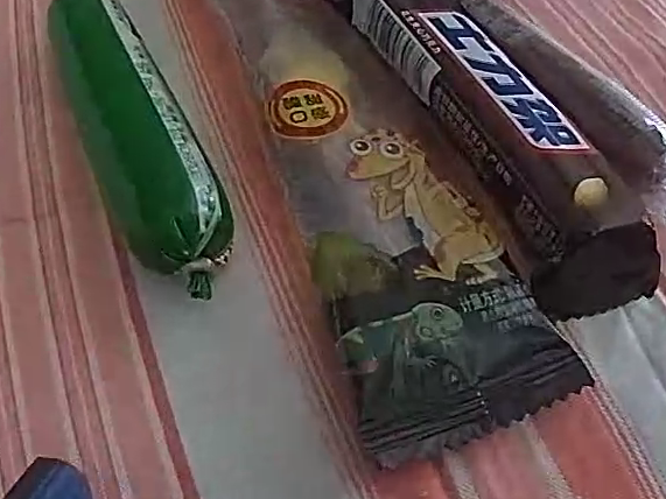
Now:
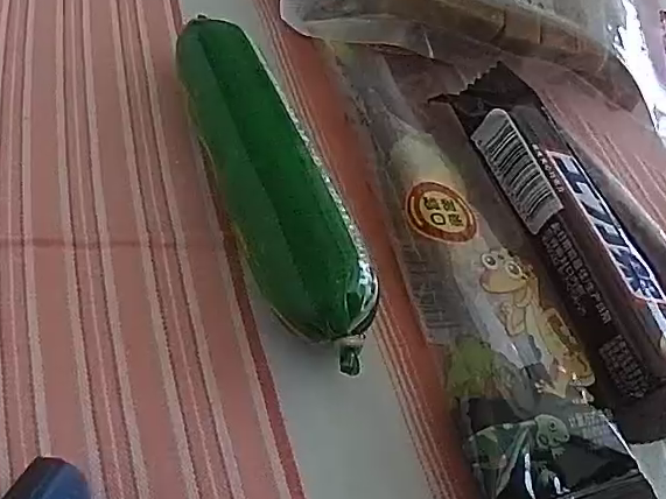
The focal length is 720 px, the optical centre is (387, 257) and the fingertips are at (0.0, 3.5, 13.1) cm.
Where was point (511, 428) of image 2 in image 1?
[382, 325]
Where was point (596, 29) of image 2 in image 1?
out of view
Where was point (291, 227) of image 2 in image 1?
[131, 165]
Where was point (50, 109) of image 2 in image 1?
out of view
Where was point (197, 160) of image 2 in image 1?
[72, 124]
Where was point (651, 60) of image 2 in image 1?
out of view
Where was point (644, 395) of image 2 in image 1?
[563, 259]
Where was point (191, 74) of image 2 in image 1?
[58, 44]
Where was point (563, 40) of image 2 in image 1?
out of view
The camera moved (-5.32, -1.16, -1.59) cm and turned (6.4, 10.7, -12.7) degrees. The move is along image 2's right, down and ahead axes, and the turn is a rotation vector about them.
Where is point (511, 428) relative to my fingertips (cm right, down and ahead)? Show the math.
Same point in image 1: (382, 325)
Lens distortion: small
With the camera's turn undone = (382, 325) rotated by (-6.4, -10.7, 12.7) degrees = (221, 391)
Shift in x = 221 - 511 = -290 px
Pixels from centre = 221 - 387 = -166 px
Depth = (focal length * move right - pixels from centre * move ahead) / shift = (720 * (-5.32) - (-166) * (-1.59)) / (-290) = (-3830.4 - 263.94) / (-290) = -4094.34 / (-290) = 14.1 cm
Right of the camera = (x - centre x) * depth / focal length = (511 - 387) * 14.1 / 720 = 2.4 cm
Down from the camera = (y - centre y) * depth / focal length = (428 - 257) * 14.1 / 720 = 3.3 cm
From the fingertips = (right, down, depth) - fingertips = (2.4, 3.3, 14.1) - (0.0, 3.5, 13.1) = (2.4, -0.2, 1.0) cm
Is that point where the fingertips would close? maybe
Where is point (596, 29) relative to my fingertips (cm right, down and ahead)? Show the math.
Same point in image 1: out of view, so can't triangulate
Estimated depth: about 20.9 cm
Right of the camera: about 6.5 cm
Down from the camera: about -7.1 cm
From the fingertips = (right, down, depth) - fingertips = (6.5, -7.1, 20.9) - (0.0, 3.5, 13.1) = (6.5, -10.6, 7.8) cm
Is that point where the fingertips would close? no
